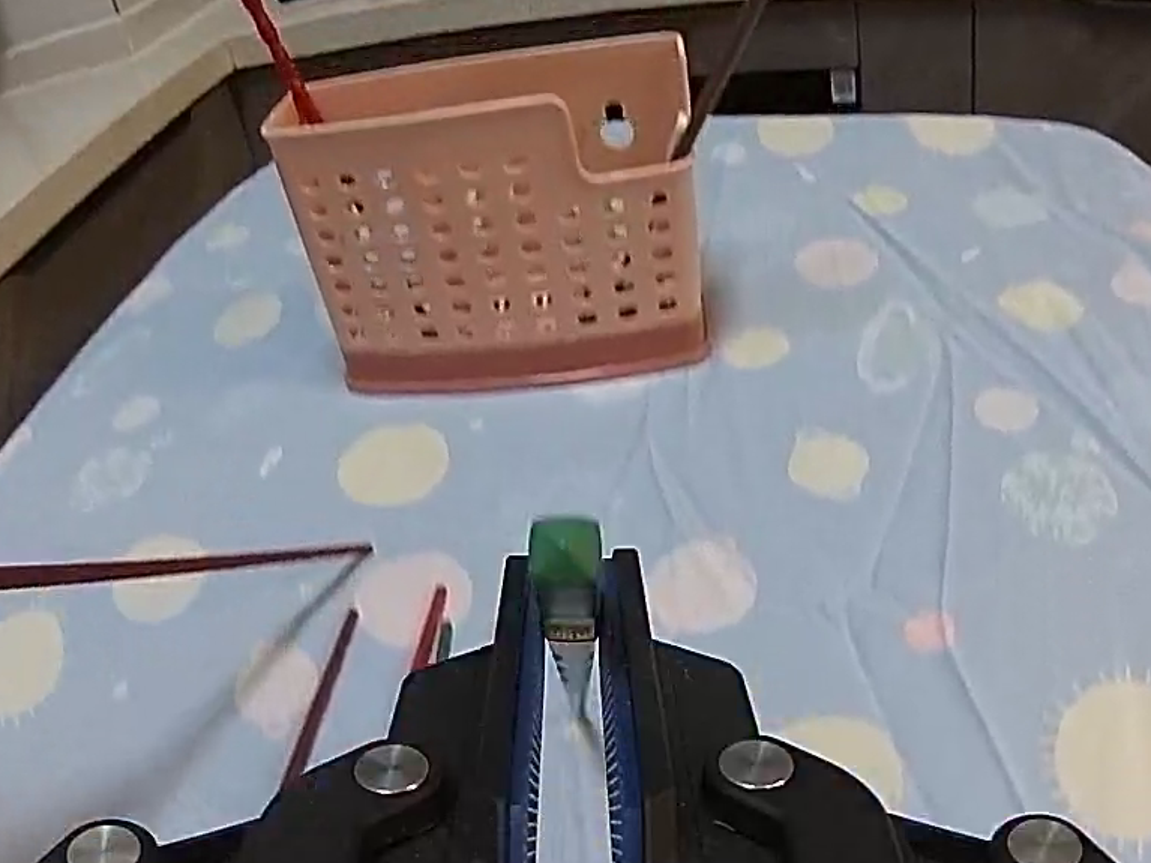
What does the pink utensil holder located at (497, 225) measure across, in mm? 179 mm
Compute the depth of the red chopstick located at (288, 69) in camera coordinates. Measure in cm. 41.8 cm
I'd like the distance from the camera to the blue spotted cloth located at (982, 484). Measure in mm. 352 mm
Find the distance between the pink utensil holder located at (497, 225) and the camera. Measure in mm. 401 mm
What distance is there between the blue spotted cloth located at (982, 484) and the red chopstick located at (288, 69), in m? 0.363 m
